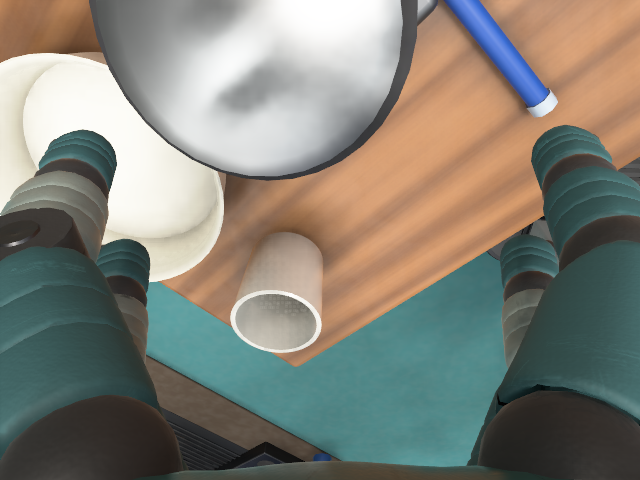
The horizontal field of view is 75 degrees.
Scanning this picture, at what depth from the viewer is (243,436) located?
219.5 cm

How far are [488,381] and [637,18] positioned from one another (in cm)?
182.4

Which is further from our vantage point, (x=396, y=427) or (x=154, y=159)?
(x=396, y=427)

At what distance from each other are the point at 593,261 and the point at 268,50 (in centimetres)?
14.0

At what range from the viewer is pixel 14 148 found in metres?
0.335

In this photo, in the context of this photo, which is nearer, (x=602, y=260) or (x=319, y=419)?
(x=602, y=260)

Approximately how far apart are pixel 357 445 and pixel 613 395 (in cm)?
244.0

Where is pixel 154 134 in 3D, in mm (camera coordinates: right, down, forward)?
(-135, -86, 337)

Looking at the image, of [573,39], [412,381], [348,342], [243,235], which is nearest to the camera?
[573,39]

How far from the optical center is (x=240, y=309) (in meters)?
0.360

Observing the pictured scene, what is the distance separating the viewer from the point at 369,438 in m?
2.173

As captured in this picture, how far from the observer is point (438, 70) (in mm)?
300

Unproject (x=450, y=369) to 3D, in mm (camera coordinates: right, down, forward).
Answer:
(568, 563, 1799)

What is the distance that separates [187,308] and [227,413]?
72.8 centimetres

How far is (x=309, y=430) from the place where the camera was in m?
2.156

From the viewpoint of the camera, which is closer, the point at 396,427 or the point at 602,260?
the point at 602,260

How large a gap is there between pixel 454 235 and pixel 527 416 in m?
0.356

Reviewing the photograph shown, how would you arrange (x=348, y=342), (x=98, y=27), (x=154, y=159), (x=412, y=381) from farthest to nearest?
(x=412, y=381)
(x=348, y=342)
(x=154, y=159)
(x=98, y=27)

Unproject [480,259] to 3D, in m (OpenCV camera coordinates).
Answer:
(0.556, 0.068, 1.433)

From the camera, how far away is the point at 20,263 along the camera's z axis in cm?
6.4

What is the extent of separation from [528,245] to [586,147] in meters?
0.038

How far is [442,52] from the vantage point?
0.293m

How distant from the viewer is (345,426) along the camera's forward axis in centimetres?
211.5
